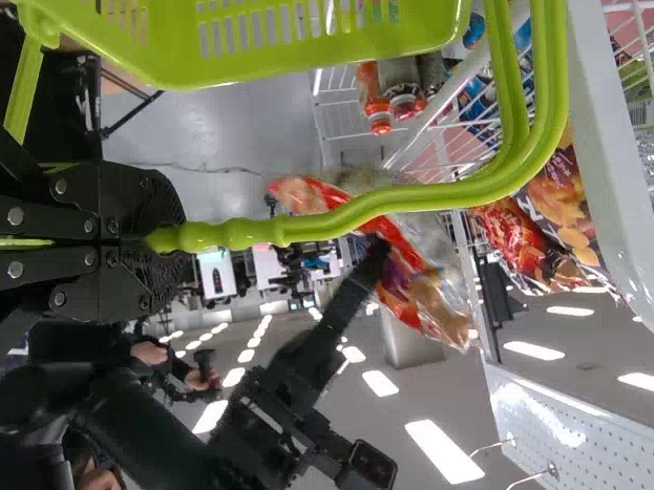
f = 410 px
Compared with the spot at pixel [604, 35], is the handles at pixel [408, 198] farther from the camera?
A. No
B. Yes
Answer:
A
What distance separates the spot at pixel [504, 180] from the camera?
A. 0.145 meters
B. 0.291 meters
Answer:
A
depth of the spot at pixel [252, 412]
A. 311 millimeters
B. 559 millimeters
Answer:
A
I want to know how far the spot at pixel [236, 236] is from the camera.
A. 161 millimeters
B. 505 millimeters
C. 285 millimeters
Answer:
A
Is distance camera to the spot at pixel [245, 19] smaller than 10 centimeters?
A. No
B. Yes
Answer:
A
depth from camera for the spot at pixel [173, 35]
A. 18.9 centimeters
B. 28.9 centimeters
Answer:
B
